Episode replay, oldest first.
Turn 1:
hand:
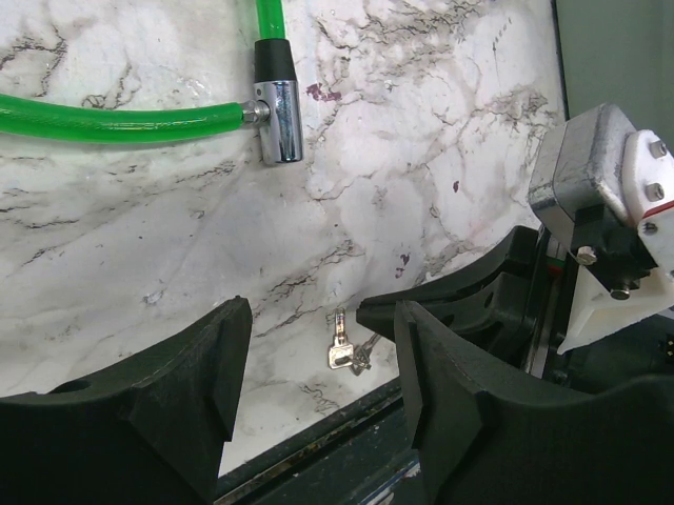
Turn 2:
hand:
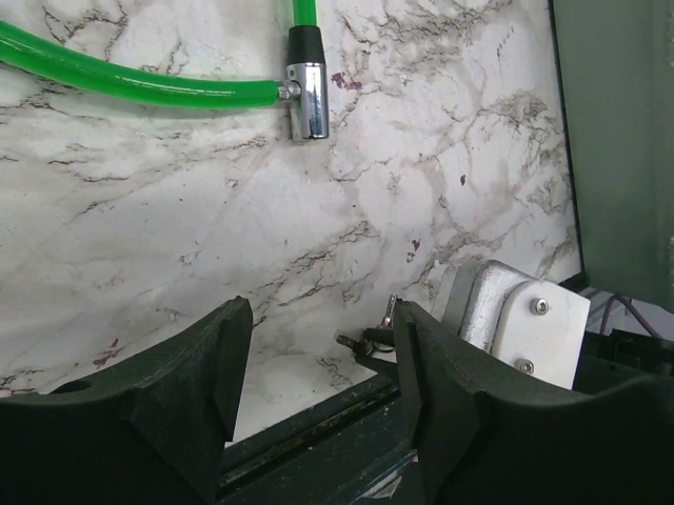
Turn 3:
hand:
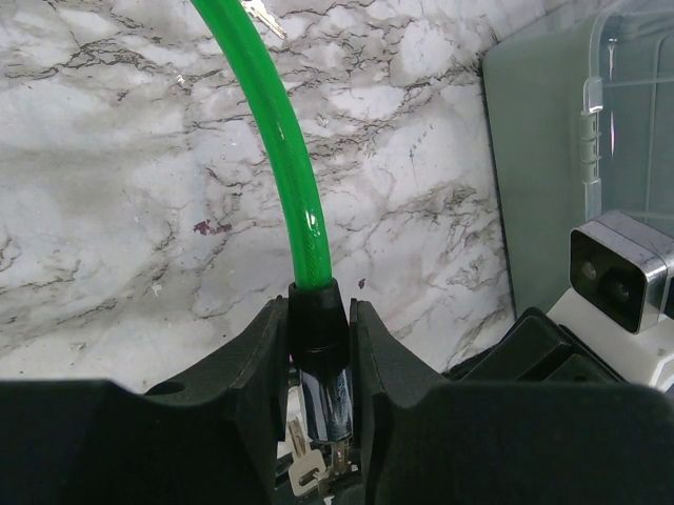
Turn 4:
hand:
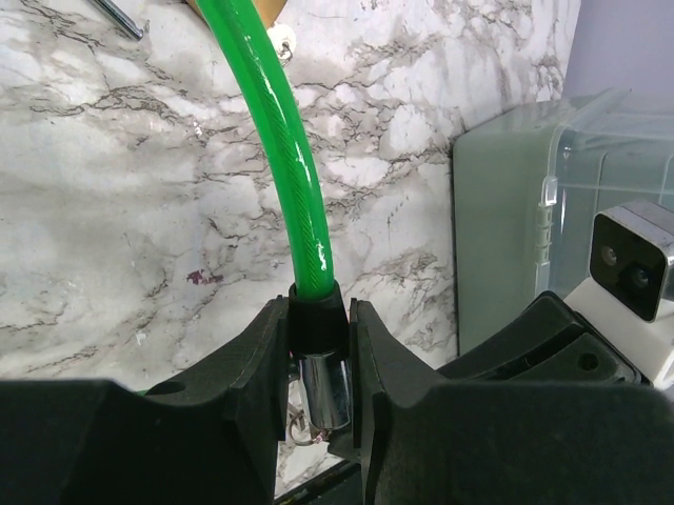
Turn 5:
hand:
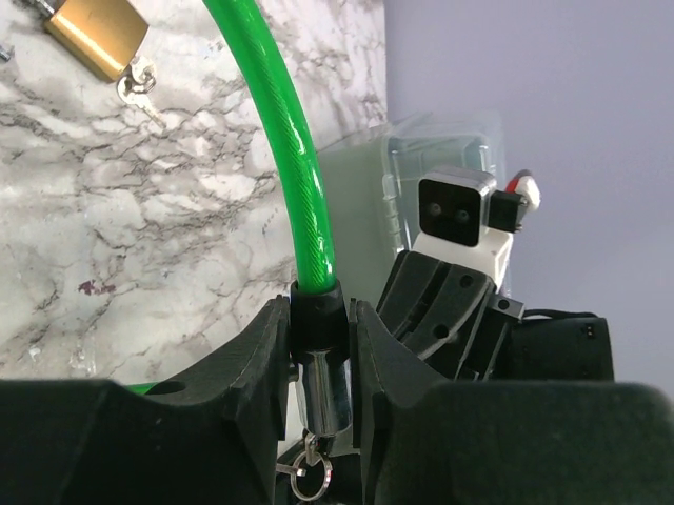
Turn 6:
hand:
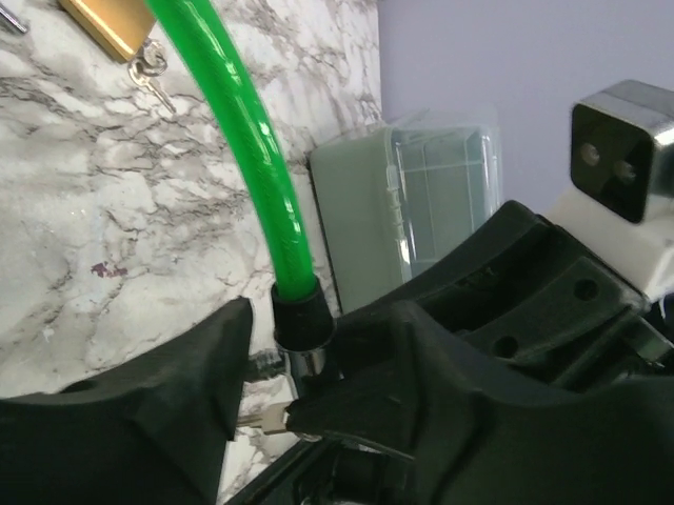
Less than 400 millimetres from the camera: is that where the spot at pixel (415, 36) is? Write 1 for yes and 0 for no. 0
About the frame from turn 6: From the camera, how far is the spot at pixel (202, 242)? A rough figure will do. Measured from the camera, the spot at pixel (202, 242) is 340 millimetres away.
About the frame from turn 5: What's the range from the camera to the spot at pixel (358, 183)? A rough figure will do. Measured from the camera, the spot at pixel (358, 183) is 472 millimetres away.
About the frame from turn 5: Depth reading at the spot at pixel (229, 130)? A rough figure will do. As far as I can tell, the spot at pixel (229, 130) is 385 millimetres from the camera.
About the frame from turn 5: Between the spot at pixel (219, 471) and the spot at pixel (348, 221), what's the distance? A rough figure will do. The direct distance between the spot at pixel (219, 471) and the spot at pixel (348, 221) works out to 450 millimetres.
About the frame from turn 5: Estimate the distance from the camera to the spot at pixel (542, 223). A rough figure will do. From where the picture was taken, the spot at pixel (542, 223) is about 702 millimetres away.
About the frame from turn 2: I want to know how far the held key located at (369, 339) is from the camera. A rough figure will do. The picture puts the held key located at (369, 339) at a depth of 291 millimetres.
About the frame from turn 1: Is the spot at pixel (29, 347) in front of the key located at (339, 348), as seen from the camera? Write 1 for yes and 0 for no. 1
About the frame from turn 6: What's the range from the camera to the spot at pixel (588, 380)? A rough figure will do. The camera is separated from the spot at pixel (588, 380) by 147 millimetres.
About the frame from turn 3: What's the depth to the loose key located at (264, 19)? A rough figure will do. Measured from the camera, the loose key located at (264, 19) is 256 millimetres away.
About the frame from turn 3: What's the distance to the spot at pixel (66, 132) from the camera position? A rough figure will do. The distance between the lens and the spot at pixel (66, 132) is 208 millimetres.
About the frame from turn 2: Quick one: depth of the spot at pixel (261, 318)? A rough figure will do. The spot at pixel (261, 318) lies at roughly 242 millimetres from the camera.
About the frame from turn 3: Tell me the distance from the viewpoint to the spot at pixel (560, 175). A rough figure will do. The camera is separated from the spot at pixel (560, 175) by 370 millimetres.
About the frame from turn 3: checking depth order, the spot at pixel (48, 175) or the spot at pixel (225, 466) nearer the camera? Between the spot at pixel (48, 175) and the spot at pixel (225, 466), the lens is nearest to the spot at pixel (225, 466).
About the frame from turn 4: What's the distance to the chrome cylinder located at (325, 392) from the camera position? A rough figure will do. The chrome cylinder located at (325, 392) is at a depth of 146 millimetres.
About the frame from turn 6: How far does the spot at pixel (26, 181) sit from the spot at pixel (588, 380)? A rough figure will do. In the real scene, the spot at pixel (588, 380) and the spot at pixel (26, 181) are separated by 281 millimetres, point to point.
